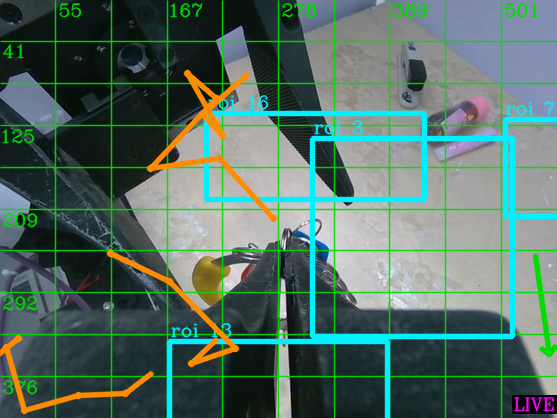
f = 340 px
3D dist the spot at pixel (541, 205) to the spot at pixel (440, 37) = 16.7 in
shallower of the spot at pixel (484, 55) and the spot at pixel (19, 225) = The spot at pixel (19, 225)
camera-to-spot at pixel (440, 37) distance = 28.7 in
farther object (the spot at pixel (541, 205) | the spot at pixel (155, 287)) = The spot at pixel (541, 205)
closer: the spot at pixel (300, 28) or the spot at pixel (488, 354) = The spot at pixel (488, 354)
